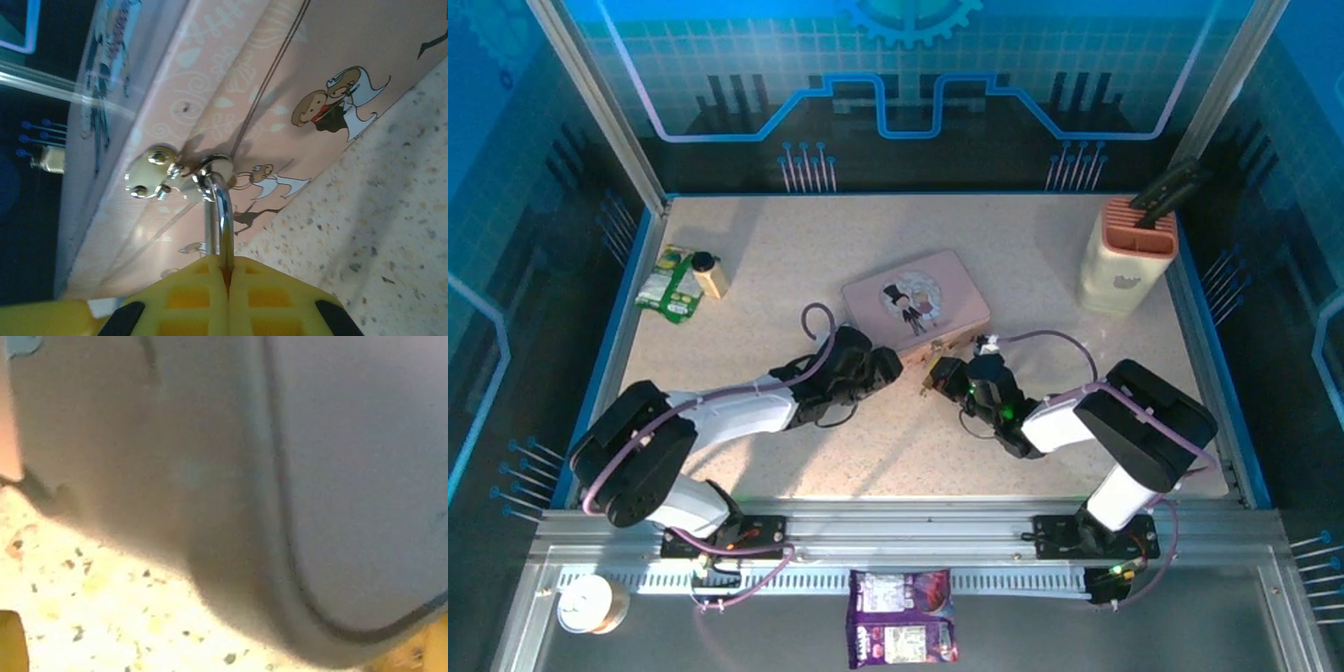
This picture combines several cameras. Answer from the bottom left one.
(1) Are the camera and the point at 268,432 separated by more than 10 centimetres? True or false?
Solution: False
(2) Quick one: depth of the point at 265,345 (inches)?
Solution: 2 inches
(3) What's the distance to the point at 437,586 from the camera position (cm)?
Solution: 8 centimetres
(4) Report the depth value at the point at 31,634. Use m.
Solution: 0.14 metres
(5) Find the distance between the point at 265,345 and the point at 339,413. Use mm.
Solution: 12 millimetres
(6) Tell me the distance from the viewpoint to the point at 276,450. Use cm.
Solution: 6 centimetres
